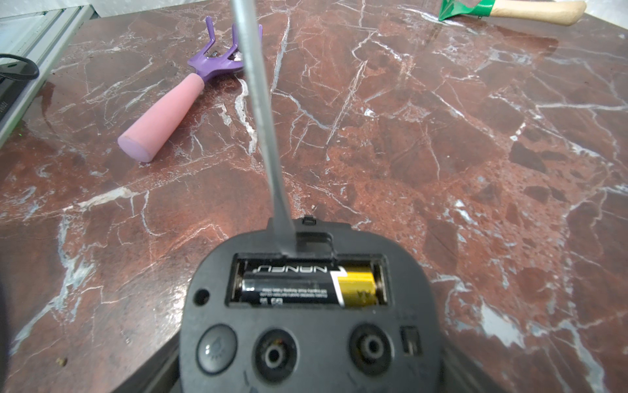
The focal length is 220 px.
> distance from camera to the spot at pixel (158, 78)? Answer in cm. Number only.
26.3
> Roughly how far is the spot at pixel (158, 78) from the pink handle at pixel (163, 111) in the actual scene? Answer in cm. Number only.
10.6
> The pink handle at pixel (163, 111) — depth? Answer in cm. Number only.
19.4
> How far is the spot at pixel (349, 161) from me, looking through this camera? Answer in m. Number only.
0.180
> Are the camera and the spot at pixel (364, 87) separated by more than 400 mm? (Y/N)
N.
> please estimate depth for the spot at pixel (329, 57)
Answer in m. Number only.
0.269
